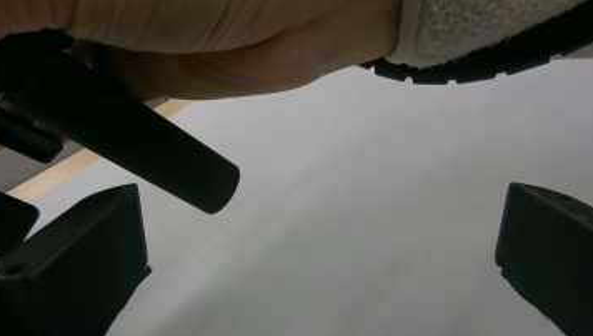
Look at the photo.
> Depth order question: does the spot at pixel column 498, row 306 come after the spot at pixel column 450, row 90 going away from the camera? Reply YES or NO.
NO
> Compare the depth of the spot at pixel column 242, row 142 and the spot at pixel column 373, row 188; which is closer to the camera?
It's the spot at pixel column 373, row 188.
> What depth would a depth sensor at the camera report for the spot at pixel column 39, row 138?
About 127 mm from the camera.
